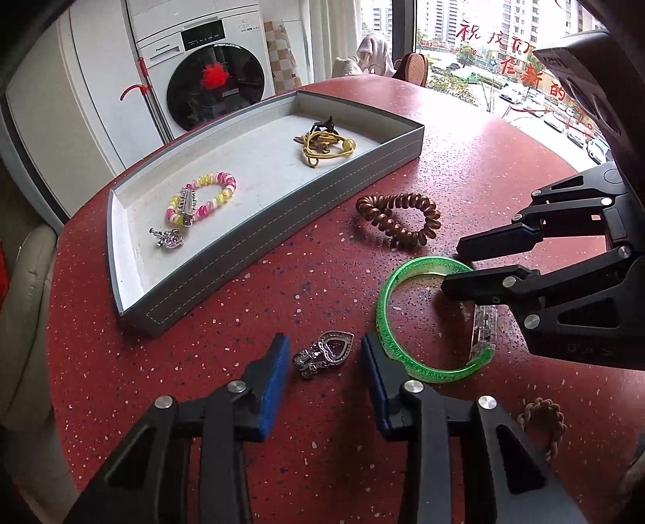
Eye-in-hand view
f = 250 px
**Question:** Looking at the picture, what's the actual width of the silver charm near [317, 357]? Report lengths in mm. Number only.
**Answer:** 16

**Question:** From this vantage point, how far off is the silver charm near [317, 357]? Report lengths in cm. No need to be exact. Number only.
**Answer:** 12

